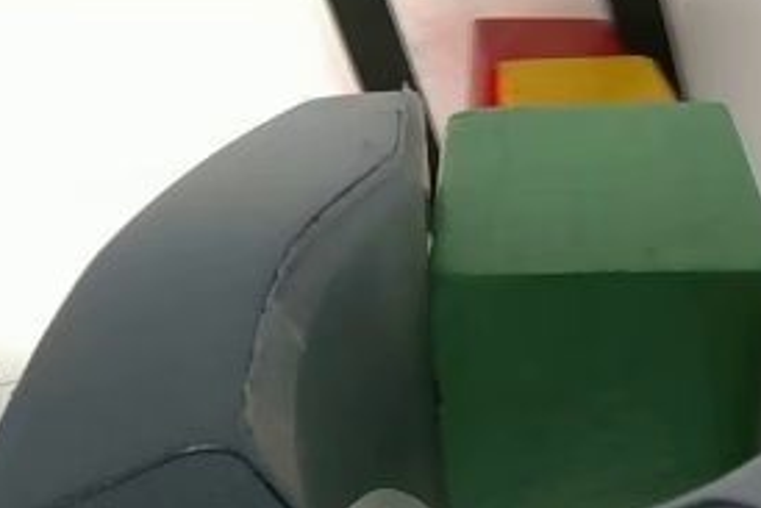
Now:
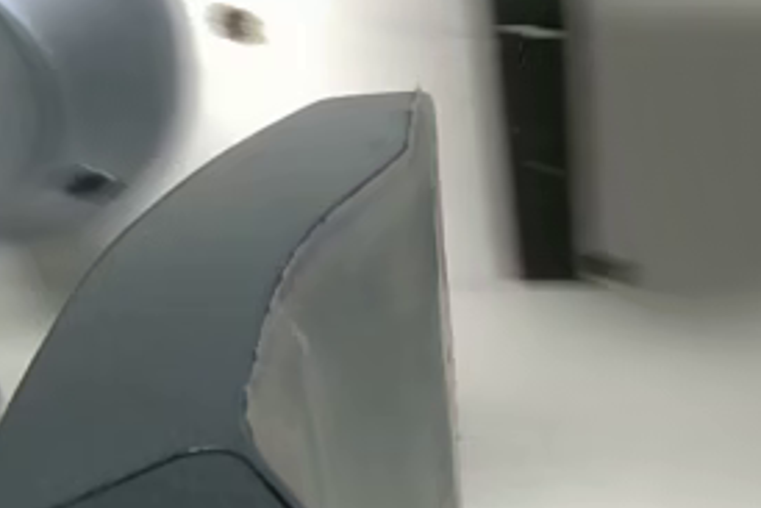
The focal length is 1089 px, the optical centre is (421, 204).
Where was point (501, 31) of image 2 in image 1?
out of view
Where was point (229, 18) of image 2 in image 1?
out of view
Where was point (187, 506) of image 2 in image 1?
on the gripper
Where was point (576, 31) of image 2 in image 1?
out of view
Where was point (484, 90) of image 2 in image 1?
out of view
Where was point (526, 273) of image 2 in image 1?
out of view
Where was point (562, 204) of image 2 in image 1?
out of view
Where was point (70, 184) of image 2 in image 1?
out of view
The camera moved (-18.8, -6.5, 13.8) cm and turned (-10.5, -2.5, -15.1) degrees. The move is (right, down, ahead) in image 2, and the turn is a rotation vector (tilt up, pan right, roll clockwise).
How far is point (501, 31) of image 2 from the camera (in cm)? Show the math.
Same point in image 1: out of view, so can't triangulate
Depth by eye ≈ 22.2 cm
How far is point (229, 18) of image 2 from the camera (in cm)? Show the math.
Same point in image 1: out of view, so can't triangulate
Depth by eye ≈ 22.9 cm
